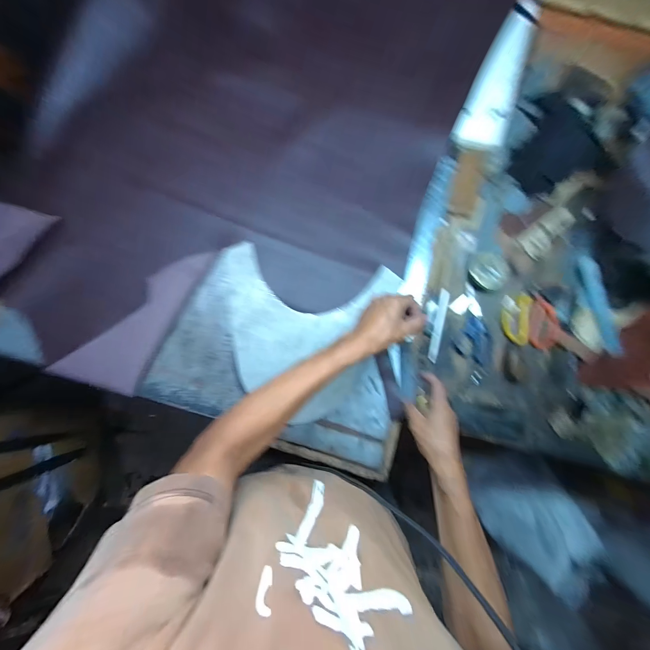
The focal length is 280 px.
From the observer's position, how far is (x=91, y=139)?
53.0cm

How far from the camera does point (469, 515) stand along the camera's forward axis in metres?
0.388

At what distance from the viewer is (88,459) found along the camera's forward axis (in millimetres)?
1327

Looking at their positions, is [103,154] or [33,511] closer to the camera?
[103,154]

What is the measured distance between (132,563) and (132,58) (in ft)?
2.520

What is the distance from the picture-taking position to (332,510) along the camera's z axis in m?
0.380

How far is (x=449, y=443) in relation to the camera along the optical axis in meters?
0.420

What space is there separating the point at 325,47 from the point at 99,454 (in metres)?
1.776

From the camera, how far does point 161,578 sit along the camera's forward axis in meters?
0.194

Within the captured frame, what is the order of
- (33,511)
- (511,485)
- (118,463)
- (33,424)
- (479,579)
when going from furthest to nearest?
(118,463)
(33,424)
(33,511)
(511,485)
(479,579)

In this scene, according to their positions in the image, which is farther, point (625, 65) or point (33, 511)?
point (33, 511)

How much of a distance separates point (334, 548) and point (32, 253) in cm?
70.2

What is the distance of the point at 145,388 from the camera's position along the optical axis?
1.681 feet

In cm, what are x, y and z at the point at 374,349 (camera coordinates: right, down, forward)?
(7.0, 3.5, 40.0)

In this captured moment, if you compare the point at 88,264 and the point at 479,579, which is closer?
the point at 479,579

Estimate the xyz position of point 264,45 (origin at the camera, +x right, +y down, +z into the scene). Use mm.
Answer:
(-119, -549, 556)

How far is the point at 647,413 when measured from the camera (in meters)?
0.566

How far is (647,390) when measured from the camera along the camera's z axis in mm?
566

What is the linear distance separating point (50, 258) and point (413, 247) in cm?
69.0

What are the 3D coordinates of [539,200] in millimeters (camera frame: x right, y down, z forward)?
(426, -247, 561)

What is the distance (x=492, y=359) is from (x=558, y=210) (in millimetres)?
337

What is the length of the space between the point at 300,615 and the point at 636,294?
0.829 meters

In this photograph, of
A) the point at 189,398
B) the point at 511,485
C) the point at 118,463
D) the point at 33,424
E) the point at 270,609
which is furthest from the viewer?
the point at 118,463
